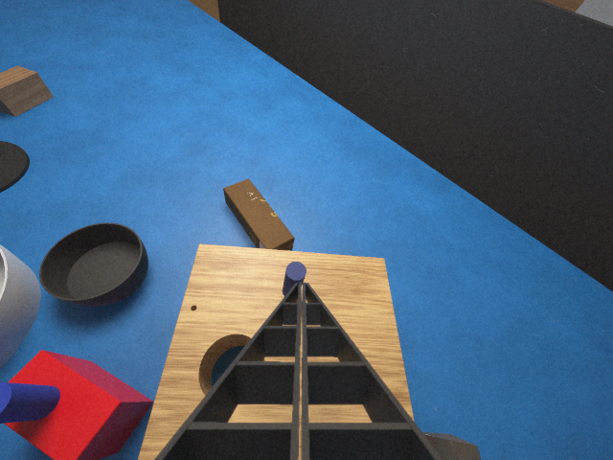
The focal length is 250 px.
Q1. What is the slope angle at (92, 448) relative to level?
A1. 90 degrees

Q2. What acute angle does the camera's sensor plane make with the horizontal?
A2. 35 degrees

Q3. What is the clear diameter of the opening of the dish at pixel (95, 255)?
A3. 7.2 cm

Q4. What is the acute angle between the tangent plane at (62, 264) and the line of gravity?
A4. 11 degrees

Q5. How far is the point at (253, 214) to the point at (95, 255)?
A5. 15.7 cm

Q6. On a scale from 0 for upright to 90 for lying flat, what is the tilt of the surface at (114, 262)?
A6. 90 degrees

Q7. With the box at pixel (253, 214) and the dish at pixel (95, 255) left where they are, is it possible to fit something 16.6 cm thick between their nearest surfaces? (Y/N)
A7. N

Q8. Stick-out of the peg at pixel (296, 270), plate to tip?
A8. 4.0 cm

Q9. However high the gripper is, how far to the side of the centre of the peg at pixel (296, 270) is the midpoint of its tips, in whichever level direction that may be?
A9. 2.4 cm

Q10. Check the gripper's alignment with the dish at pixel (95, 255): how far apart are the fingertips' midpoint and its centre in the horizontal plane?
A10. 17.9 cm

